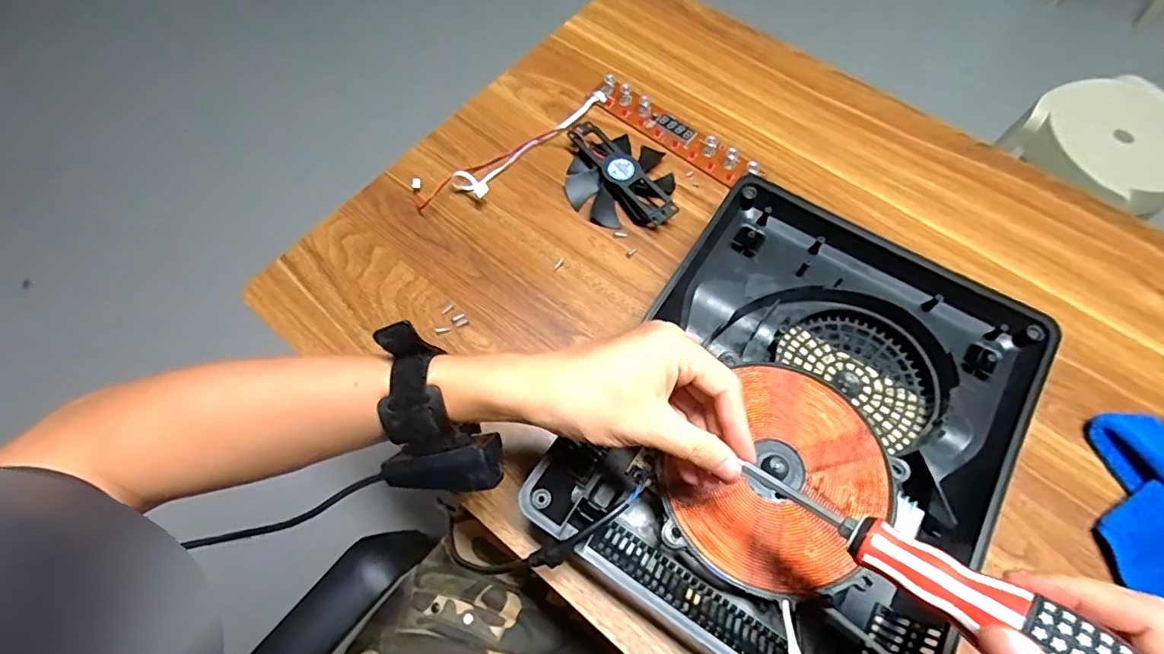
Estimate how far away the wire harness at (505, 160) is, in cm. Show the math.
Edges: (416, 208), (608, 97)
Real size ≈ 22.3 cm
Apparent size = √((608 - 416)² + (208 - 97)²) = 222 px
Focal length ≈ 560 px
Depth = focal length × real size / apparent size = 560 × 22.3 / 222 = 56.3 cm
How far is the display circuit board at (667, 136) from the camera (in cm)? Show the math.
Edges: (602, 81), (756, 174)
Real size ≈ 18.7 cm
Apparent size = √((756 - 602)² + (174 - 81)²) = 180 px
Depth = focal length × real size / apparent size = 560 × 18.7 / 180 = 58.2 cm
